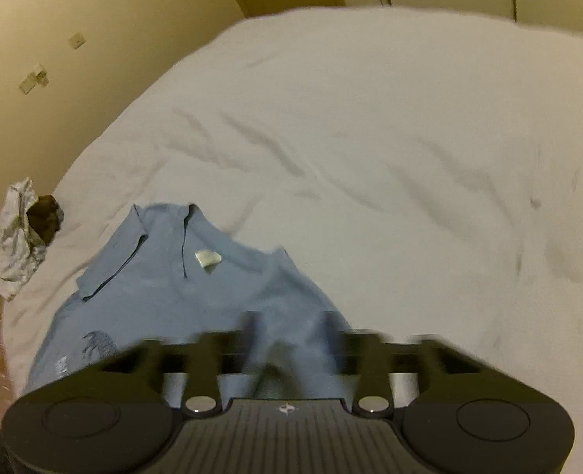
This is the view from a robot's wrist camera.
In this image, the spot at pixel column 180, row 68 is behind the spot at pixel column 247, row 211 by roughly 412 millimeters.
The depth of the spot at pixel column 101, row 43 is 1158 millimeters.
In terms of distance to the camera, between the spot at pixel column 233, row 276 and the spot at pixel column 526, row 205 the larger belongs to the spot at pixel column 233, row 276.
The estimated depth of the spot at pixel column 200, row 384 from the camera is 62 millimeters.
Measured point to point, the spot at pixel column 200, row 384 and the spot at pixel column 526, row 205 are 295 millimeters apart.
